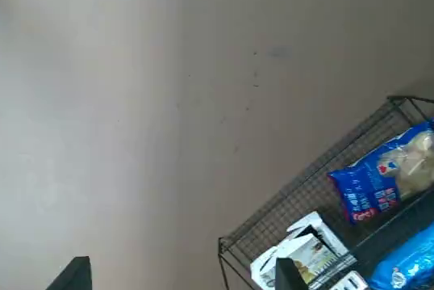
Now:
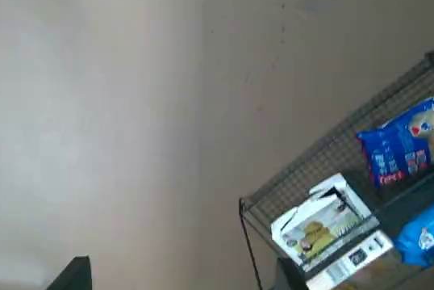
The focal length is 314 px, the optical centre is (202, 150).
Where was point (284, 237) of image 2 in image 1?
[264, 277]
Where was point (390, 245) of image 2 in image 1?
[365, 286]
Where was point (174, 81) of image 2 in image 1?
[152, 123]
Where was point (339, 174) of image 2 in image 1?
[314, 213]
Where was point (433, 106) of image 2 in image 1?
[397, 146]
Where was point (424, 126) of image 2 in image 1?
[391, 165]
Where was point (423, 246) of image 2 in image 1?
[395, 286]
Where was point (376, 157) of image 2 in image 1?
[348, 195]
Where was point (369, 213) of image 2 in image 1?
[345, 251]
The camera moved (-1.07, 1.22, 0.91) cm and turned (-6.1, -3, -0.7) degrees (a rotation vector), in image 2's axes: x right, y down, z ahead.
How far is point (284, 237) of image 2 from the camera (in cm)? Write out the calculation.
Match in image 1: (264, 277)
Lens distortion: small
Without the rotation = (264, 277) rotated by (6.1, 3, 0.7) degrees = (277, 242)
Parallax in x = 277 - 284 = -7 px, too small to triangulate
Estimated depth ≈ 53.9 cm
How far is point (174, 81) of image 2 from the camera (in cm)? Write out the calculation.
Match in image 1: (152, 123)
Lens distortion: small
Without the rotation = (152, 123) rotated by (6.1, 3, 0.7) degrees = (169, 89)
Parallax in y = 89 - 81 = 8 px, too small to triangulate
Estimated depth ≈ 55.7 cm
